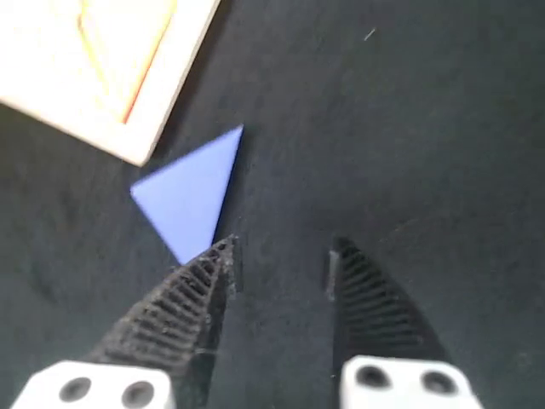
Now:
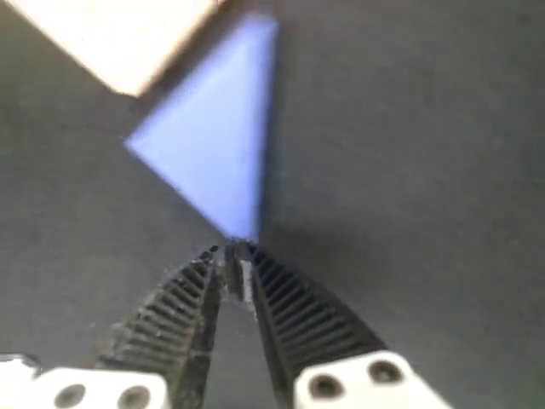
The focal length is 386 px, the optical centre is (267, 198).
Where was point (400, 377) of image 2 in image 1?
on the gripper
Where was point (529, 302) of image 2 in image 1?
out of view
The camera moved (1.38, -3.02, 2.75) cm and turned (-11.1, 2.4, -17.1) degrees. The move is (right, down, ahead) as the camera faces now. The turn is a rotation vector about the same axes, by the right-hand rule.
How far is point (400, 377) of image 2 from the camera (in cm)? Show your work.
Same point in image 1: it moves with the camera, so can't triangulate
Estimated depth ≈ 7.7 cm
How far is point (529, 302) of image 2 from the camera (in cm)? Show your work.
Same point in image 1: out of view, so can't triangulate
Estimated depth ≈ 14.7 cm
